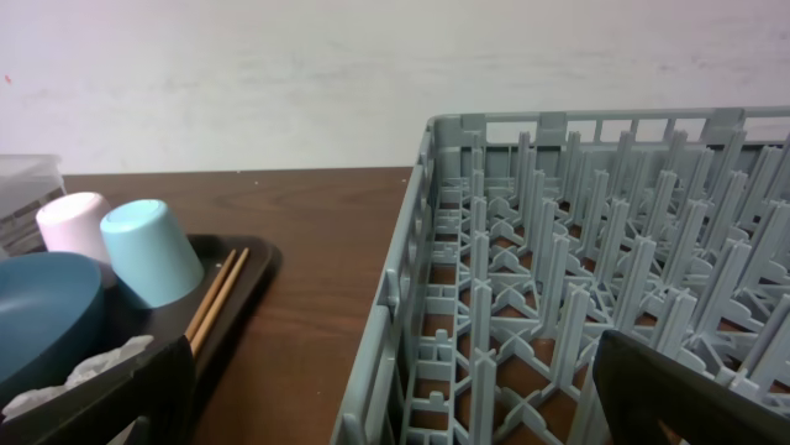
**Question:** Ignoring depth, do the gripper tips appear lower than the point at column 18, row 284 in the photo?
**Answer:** yes

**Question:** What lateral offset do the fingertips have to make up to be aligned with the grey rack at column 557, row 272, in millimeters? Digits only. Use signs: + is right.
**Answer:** 117

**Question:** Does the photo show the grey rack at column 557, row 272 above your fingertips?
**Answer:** yes

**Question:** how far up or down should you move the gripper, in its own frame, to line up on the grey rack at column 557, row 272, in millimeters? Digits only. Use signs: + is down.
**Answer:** 80

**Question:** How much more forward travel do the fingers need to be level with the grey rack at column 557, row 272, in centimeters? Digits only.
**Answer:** 17.2

